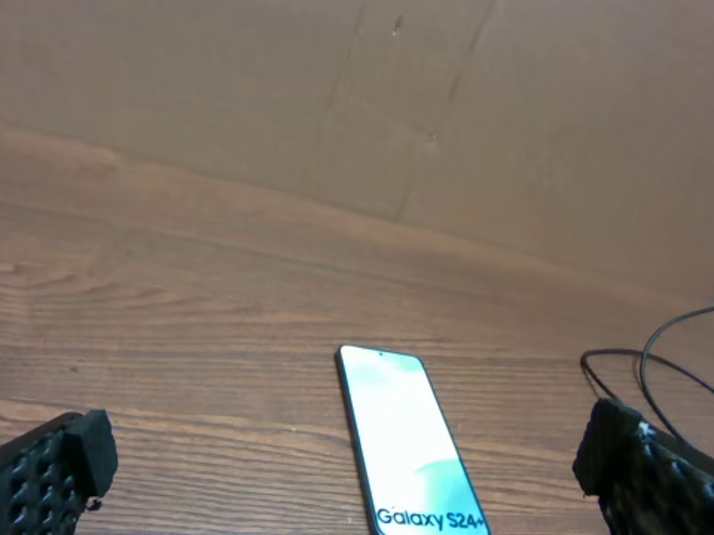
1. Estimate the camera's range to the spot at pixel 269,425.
About 304 mm.
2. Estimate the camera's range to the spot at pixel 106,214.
About 428 mm.
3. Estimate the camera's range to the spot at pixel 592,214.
About 756 mm.
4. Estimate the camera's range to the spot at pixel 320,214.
About 600 mm.
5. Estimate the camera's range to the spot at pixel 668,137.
About 709 mm.
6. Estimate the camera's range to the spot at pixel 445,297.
About 537 mm.
